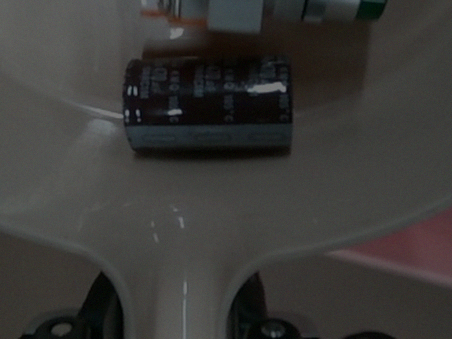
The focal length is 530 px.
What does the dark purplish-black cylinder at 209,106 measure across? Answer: around 0.030 metres
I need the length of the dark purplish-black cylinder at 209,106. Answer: around 0.055 metres
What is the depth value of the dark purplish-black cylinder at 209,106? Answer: around 0.172 metres
